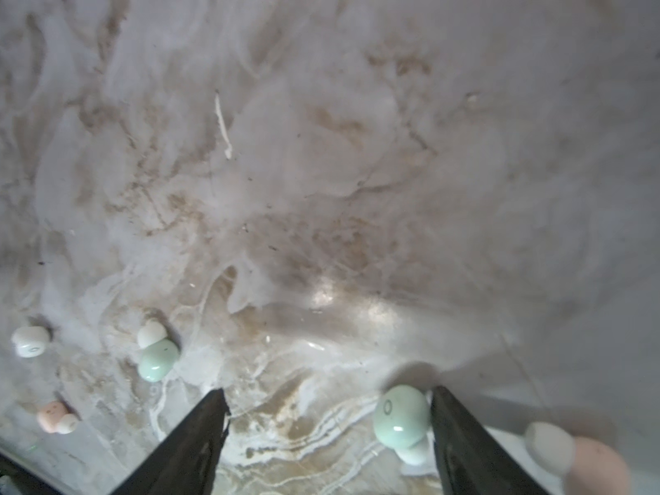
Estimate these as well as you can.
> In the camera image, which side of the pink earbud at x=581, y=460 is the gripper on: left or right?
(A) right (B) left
(B)
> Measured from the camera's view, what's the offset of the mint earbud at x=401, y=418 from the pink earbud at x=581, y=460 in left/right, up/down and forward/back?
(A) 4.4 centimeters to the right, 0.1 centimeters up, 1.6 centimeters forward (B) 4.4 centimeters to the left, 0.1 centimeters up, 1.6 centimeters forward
(B)
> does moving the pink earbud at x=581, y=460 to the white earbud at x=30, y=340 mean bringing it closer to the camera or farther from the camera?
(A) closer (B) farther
(B)
